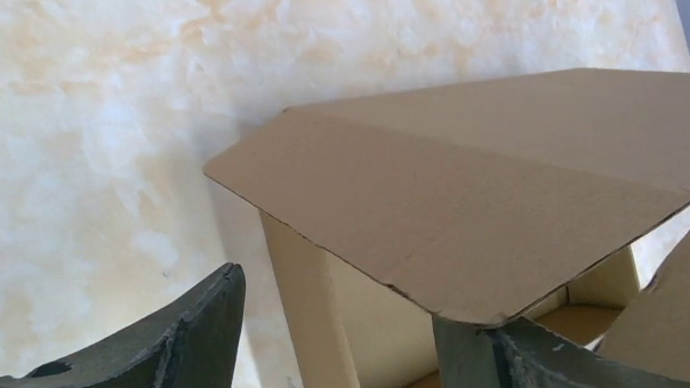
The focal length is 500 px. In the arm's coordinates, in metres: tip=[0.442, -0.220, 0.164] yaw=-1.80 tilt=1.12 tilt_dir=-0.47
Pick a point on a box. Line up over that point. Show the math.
Box: pixel (457, 201)
Going straight down, the gripper lands at: (217, 292)
Error right in the picture ≈ 0.032 m
Error up in the picture ≈ 0.024 m
Picture right, in the arm's axes = (cos(yaw), sin(yaw)) = (cos(-1.80), sin(-1.80)) = (-0.227, -0.974)
Picture up, in the arm's axes = (-sin(yaw), cos(yaw)) = (0.974, -0.227)
Move = error right × picture right + error up × picture up = 0.032 × (-0.227, -0.974) + 0.024 × (0.974, -0.227) = (0.016, -0.037) m
Goal = tip + move = (0.442, -0.220) + (0.016, -0.037) = (0.458, -0.257) m
Distance to move = √(0.016² + (-0.037)²) = 0.040 m
Lined up already (within 0.02 m)? 0.040 ≥ 0.02, so no
